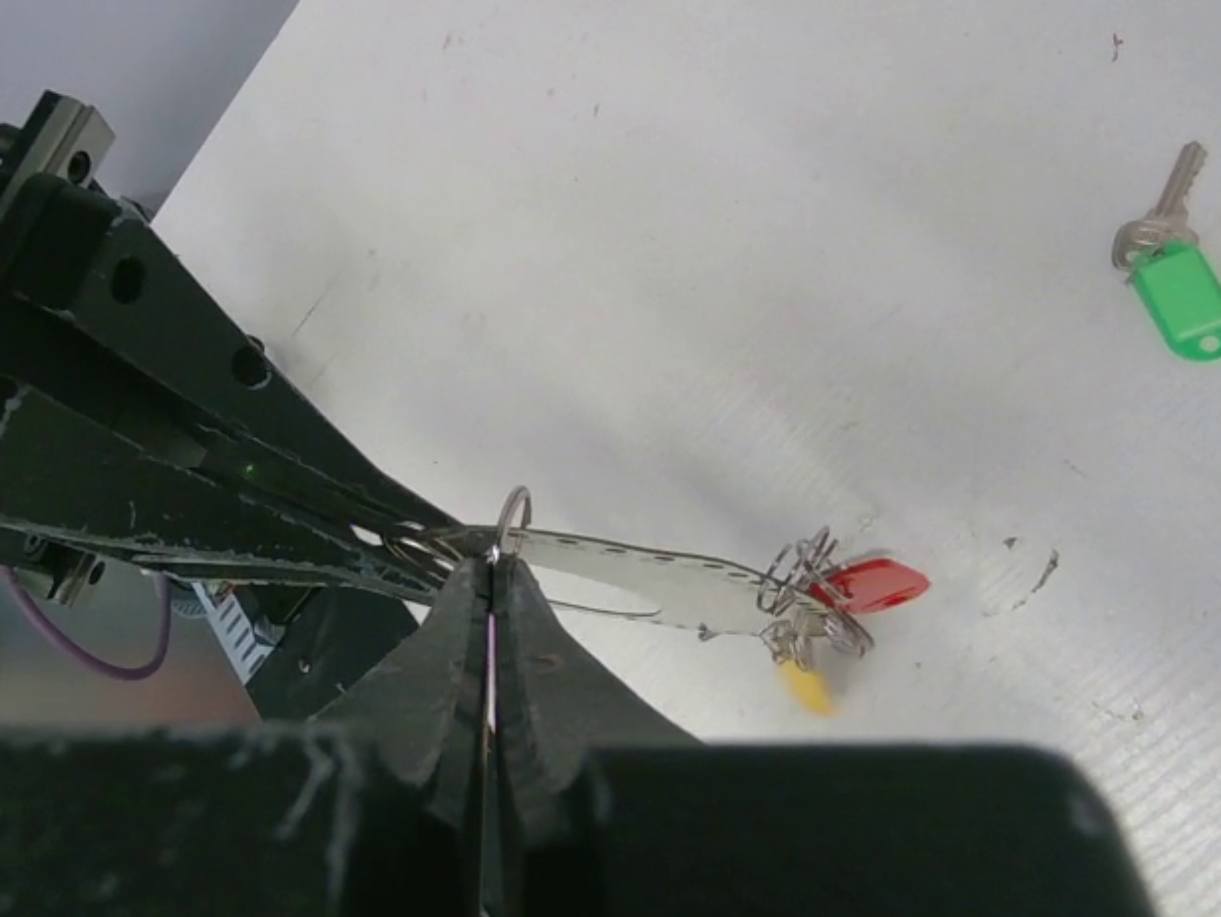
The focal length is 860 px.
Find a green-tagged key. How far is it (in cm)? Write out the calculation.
Pixel: (1176, 283)
Edges: (1156, 249), (1220, 357)
Apparent span = √((1220 − 1156)² + (357 − 249)²) = 126 px
True span ≈ 4.6 cm
Distance from the camera = focal length × true span ÷ apparent span = 860 × 4.6 ÷ 126 = 31.4 cm
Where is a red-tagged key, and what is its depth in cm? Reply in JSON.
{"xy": [875, 583], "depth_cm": 35.5}
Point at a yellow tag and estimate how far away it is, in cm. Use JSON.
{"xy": [806, 683], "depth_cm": 36.7}
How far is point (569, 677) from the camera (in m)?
0.091
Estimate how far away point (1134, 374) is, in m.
0.323
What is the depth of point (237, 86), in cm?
71.8
